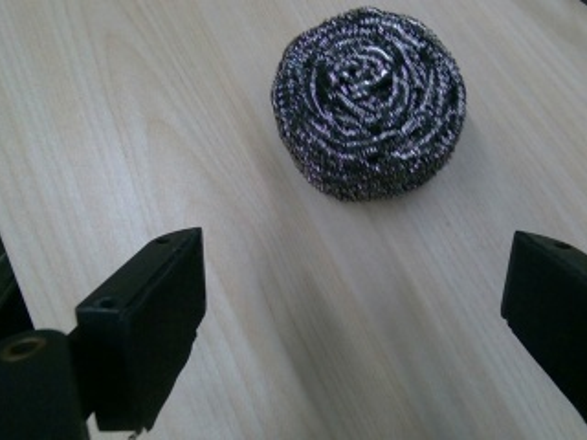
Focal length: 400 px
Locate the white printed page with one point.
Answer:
Can't see any white printed page
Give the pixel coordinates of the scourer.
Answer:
(369, 101)
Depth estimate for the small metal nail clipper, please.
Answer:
Not visible
